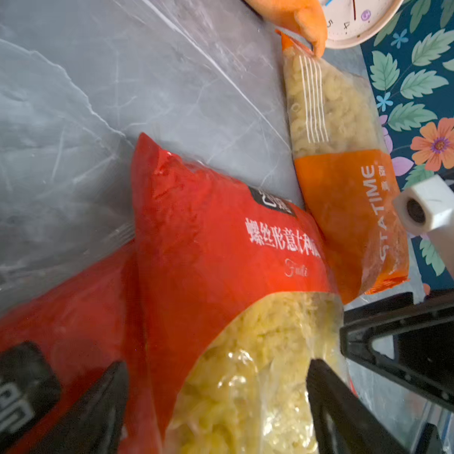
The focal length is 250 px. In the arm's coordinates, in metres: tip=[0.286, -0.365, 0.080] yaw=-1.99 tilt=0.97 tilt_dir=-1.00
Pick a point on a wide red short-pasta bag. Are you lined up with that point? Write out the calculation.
Wide red short-pasta bag: at (241, 303)
Where the gripper would land if it went straight down: (197, 370)
Offset right in the picture ≈ 0.021 m
Offset up in the picture ≈ 0.025 m
Picture right, in the arm's axes = (cos(yaw), sin(yaw)) = (cos(-1.99), sin(-1.99)) = (-0.407, -0.913)
Picture up, in the arm's axes = (-sin(yaw), cos(yaw)) = (0.913, -0.407)
Move = offset right × picture right + offset up × picture up = 0.021 × (-0.407, -0.913) + 0.025 × (0.913, -0.407) = (0.014, -0.029) m
Target = tip + move = (0.286, -0.365) + (0.014, -0.029) = (0.300, -0.394) m
Distance to move = √(0.014² + (-0.029)²) = 0.032 m
Lined up (within 0.02 m)? 0.032 ≥ 0.02, so no
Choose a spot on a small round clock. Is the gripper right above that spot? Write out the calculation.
Small round clock: at (355, 17)
Where the gripper would land if it went straight down: (197, 370)
Offset right in the picture ≈ 0.198 m
Offset up in the picture ≈ 0.335 m
Picture right, in the arm's axes = (cos(yaw), sin(yaw)) = (cos(-1.99), sin(-1.99)) = (-0.407, -0.913)
Picture up, in the arm's axes = (-sin(yaw), cos(yaw)) = (0.913, -0.407)
Move = offset right × picture right + offset up × picture up = 0.198 × (-0.407, -0.913) + 0.335 × (0.913, -0.407) = (0.225, -0.317) m
Target = tip + move = (0.286, -0.365) + (0.225, -0.317) = (0.511, -0.682) m
Distance to move = √(0.225² + (-0.317)²) = 0.389 m
Lined up (within 0.02 m)? 0.389 ≥ 0.02, so no
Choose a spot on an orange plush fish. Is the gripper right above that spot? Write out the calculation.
Orange plush fish: at (299, 16)
Where the gripper would land if it went straight down: (197, 370)
Offset right in the picture ≈ 0.096 m
Offset up in the picture ≈ 0.261 m
Picture right, in the arm's axes = (cos(yaw), sin(yaw)) = (cos(-1.99), sin(-1.99)) = (-0.407, -0.913)
Picture up, in the arm's axes = (-sin(yaw), cos(yaw)) = (0.913, -0.407)
Move = offset right × picture right + offset up × picture up = 0.096 × (-0.407, -0.913) + 0.261 × (0.913, -0.407) = (0.199, -0.194) m
Target = tip + move = (0.286, -0.365) + (0.199, -0.194) = (0.485, -0.559) m
Distance to move = √(0.199² + (-0.194)²) = 0.278 m
Lined up (within 0.02 m)? 0.278 ≥ 0.02, so no
